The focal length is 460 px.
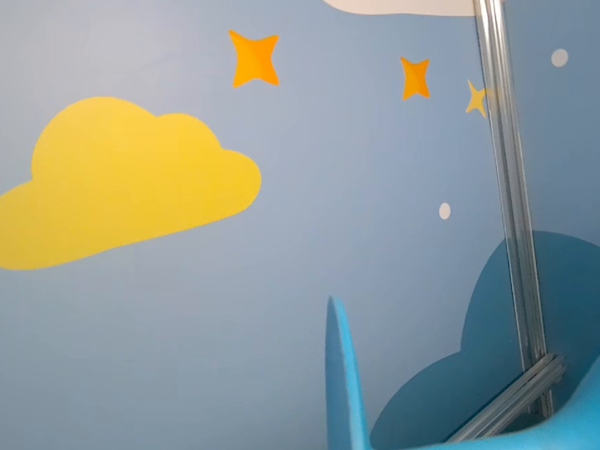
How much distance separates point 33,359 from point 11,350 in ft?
0.06

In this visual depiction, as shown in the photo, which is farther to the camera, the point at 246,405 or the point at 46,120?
the point at 246,405

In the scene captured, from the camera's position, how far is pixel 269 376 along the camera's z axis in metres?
0.54

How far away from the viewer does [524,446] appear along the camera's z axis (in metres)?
0.10

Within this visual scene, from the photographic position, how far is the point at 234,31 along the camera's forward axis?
0.50 metres

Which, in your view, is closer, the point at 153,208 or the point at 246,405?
the point at 153,208

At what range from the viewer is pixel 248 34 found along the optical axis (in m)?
0.51

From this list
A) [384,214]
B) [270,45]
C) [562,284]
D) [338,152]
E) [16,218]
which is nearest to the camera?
[16,218]

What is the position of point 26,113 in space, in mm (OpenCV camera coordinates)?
(-221, -87, 417)

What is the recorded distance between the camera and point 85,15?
1.427ft

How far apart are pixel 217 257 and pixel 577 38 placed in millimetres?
577

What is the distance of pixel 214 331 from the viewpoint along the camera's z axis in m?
0.51

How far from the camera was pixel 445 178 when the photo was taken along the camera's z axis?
68.4cm

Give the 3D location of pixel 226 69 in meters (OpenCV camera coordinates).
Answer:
(-0.074, -0.152, 0.501)

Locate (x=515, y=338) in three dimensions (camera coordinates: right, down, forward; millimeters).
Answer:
(401, 196, 799)

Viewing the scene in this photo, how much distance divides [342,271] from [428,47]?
334 mm

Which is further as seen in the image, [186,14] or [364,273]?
[364,273]

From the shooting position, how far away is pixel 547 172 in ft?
2.31

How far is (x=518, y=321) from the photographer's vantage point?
0.79m

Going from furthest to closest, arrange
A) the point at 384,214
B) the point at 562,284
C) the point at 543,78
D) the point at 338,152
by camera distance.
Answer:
the point at 562,284
the point at 543,78
the point at 384,214
the point at 338,152

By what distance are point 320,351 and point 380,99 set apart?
31.8 cm

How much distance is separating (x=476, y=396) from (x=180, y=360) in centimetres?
51.2
